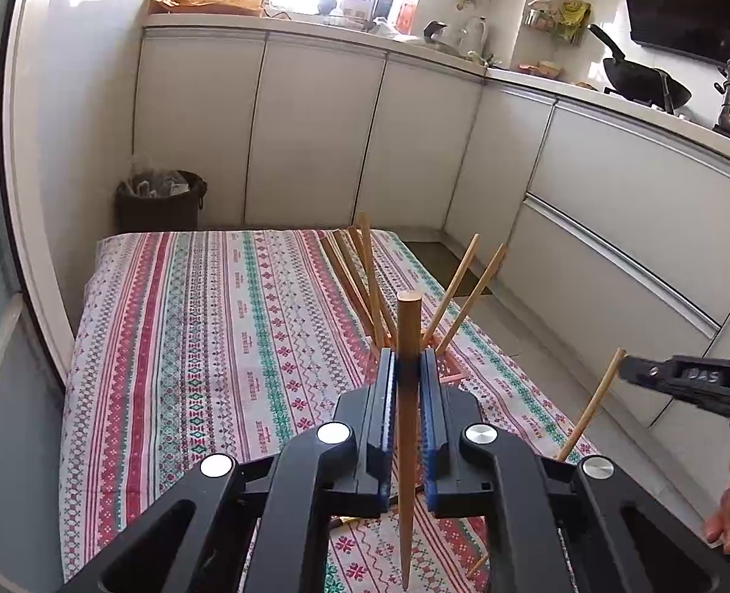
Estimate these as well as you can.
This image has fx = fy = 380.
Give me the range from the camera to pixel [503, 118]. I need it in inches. Pixel [503, 118] sits about 44.4 inches away.
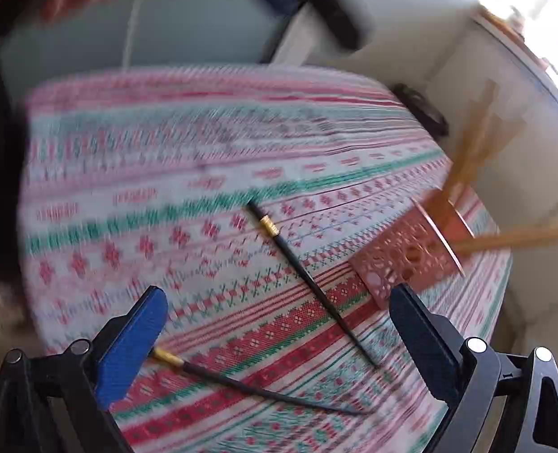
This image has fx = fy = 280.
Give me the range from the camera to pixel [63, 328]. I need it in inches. Pixel [63, 328] sits about 4.8 inches away.
